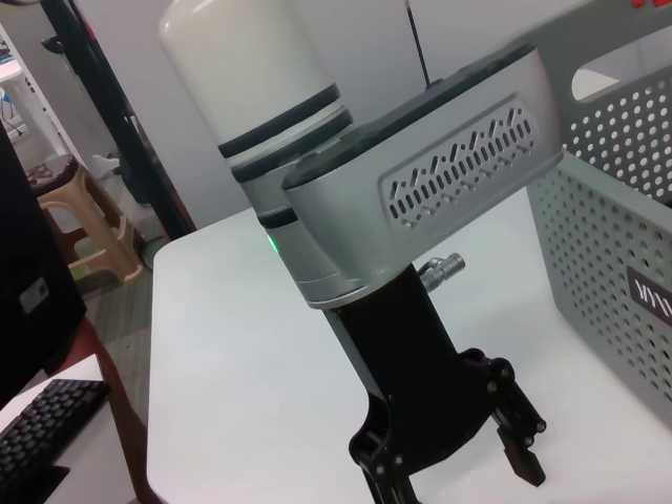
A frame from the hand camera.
depth of the point at 536,303 ... 484 mm
the point at 155,56 camera depth ... 795 mm
closer one (the point at 226,397, the point at 120,193) ... The point at 226,397
